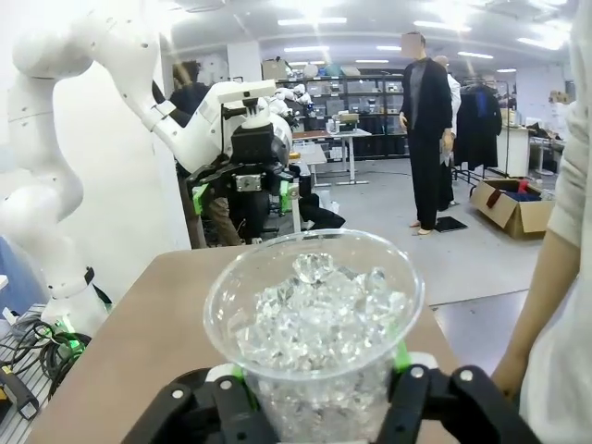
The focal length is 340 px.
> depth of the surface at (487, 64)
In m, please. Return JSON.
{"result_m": 5.32}
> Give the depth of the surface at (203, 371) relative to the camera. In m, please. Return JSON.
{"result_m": 0.41}
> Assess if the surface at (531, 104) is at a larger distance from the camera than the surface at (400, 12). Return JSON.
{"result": true}
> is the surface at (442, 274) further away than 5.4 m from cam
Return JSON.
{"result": false}
